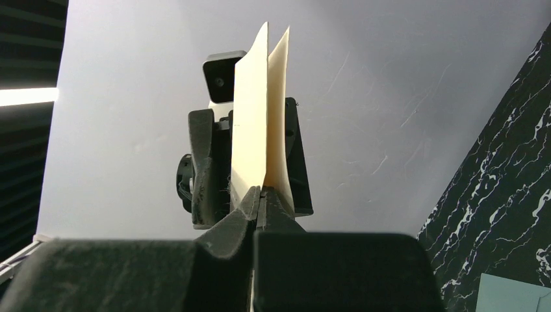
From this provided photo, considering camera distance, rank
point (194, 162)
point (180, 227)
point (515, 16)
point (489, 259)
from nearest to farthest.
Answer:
point (194, 162) → point (489, 259) → point (515, 16) → point (180, 227)

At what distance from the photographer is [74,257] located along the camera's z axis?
32 mm

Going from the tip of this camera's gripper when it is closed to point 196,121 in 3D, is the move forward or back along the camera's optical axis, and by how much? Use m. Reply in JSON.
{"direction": "forward", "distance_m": 0.091}

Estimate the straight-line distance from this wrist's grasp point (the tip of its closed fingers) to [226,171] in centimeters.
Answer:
8.2

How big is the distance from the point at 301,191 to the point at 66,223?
85.2 centimetres

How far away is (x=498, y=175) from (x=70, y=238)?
1.062 meters

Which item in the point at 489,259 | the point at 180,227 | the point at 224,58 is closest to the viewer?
the point at 224,58

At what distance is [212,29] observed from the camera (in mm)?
612

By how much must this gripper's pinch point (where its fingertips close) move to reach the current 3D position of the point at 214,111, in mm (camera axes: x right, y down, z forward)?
(-51, -63, 121)

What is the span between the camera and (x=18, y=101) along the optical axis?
1.948 metres

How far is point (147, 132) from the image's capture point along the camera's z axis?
2.279 feet

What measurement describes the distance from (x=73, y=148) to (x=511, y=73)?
3.377ft

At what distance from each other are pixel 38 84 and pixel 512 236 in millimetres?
2815

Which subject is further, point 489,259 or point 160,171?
point 160,171

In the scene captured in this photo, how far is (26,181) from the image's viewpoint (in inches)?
95.49

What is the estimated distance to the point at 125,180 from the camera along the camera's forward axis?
739 millimetres

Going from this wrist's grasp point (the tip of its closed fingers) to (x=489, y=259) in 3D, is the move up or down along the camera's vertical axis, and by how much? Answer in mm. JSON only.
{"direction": "down", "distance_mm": 149}

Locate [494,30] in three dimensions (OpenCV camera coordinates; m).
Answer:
(0.453, -0.266, 0.578)

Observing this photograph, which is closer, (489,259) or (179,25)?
(489,259)

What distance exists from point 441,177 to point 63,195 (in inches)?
38.66

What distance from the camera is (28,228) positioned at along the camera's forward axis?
8.682ft

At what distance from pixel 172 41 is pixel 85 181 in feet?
1.462

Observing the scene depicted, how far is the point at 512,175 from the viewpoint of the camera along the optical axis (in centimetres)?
48.1

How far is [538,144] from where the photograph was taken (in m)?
0.457

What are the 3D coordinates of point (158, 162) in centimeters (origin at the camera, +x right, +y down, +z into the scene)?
(-29.9, 1.0, 71.7)

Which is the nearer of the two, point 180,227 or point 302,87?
point 302,87

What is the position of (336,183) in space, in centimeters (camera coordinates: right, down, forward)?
(14.9, 6.1, 69.7)
